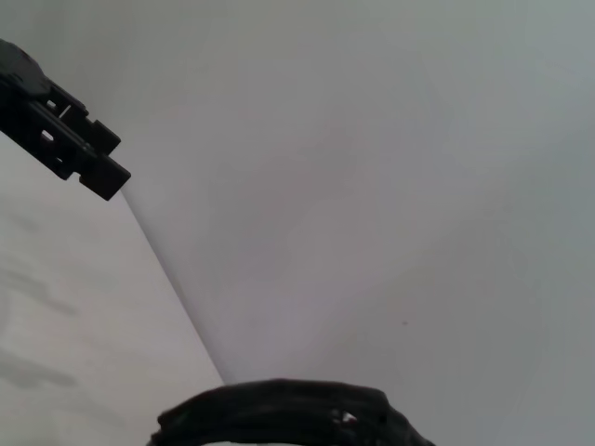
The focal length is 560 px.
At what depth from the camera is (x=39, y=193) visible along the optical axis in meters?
0.549

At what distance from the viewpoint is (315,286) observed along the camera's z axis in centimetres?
48.5

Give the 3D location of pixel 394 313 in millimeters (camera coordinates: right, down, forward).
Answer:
(70, 69, 436)

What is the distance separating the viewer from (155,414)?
417mm

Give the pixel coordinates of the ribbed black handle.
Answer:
(280, 413)

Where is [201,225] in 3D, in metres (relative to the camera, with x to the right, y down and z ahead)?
(-0.107, 0.001, 0.586)

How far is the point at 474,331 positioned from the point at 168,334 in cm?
26.9

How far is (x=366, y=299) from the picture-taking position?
1.487 ft

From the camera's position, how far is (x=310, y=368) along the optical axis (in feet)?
1.538

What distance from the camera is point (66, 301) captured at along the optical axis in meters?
0.449

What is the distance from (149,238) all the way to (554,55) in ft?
1.446

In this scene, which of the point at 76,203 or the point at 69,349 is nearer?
the point at 69,349

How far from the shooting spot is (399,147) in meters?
0.468

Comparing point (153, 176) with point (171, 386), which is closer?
point (171, 386)

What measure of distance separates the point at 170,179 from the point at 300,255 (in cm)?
21.2

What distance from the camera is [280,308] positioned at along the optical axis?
50.2 cm

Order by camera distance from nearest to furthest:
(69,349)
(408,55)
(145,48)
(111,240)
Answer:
(69,349) → (408,55) → (111,240) → (145,48)

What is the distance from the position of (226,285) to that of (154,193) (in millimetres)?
166
